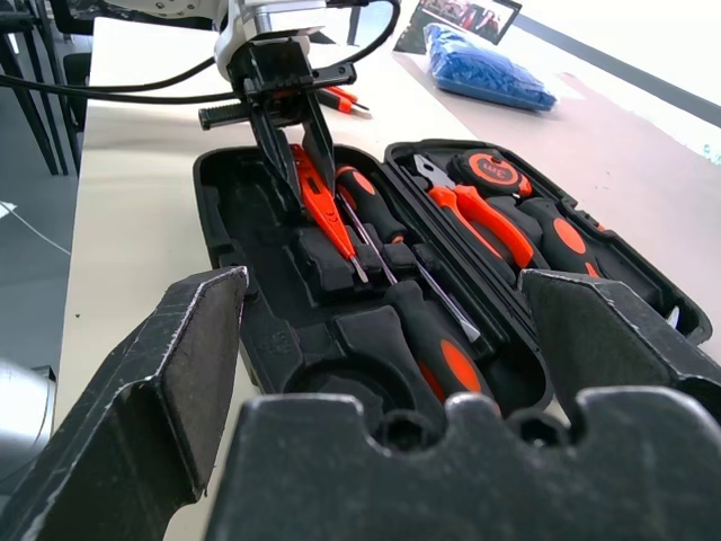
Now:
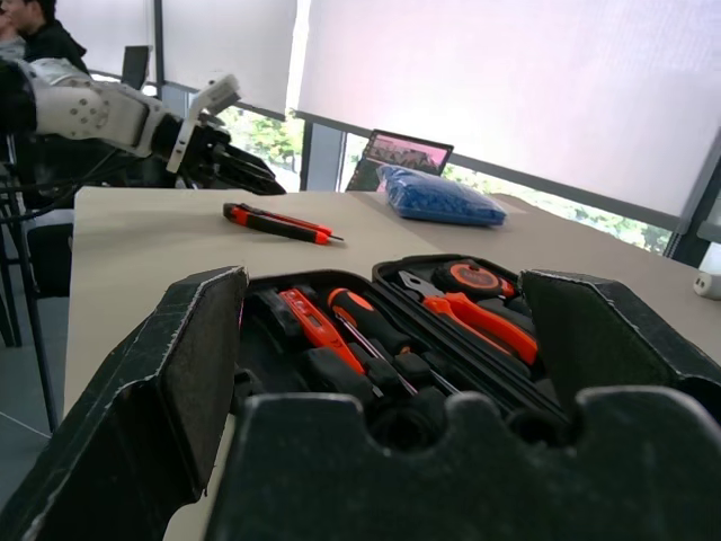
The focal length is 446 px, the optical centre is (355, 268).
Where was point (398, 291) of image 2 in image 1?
[406, 176]
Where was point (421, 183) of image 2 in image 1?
[468, 51]
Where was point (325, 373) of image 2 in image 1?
[310, 252]
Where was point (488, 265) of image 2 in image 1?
[513, 158]
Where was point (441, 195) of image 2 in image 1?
[487, 68]
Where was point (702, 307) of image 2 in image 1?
out of view
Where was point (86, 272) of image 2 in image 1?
[99, 118]
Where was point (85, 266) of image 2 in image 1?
[98, 112]
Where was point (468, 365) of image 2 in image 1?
[454, 264]
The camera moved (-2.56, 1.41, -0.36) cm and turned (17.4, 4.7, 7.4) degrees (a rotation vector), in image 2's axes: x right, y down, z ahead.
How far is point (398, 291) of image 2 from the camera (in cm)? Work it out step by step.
In image 1: (406, 176)
Lens distortion: small
With the camera's turn undone = (406, 176) rotated by (-17.4, -4.7, -7.4) degrees = (365, 309)
Parallax in x = 365 - 398 = -33 px
Pixels from centre = 365 - 355 = 10 px
Depth = (focal length * move right - pixels from centre * move ahead) / parallax = (446 * (-2.56) - 10 * (-0.36)) / (-33) = (-1141.76 - (-3.6)) / (-33) = -1138.16 / (-33) = 34.5 cm
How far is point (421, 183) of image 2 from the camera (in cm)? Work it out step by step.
In image 1: (468, 51)
Lens distortion: small
With the camera's turn undone = (468, 51) rotated by (-17.4, -4.7, -7.4) degrees = (404, 194)
Parallax in x = 404 - 421 = -17 px
Pixels from centre = 404 - 355 = 49 px
Depth = (focal length * move right - pixels from centre * move ahead) / parallax = (446 * (-2.56) - 49 * (-0.36)) / (-17) = (-1141.76 - (-17.64)) / (-17) = -1124.12 / (-17) = 66.1 cm
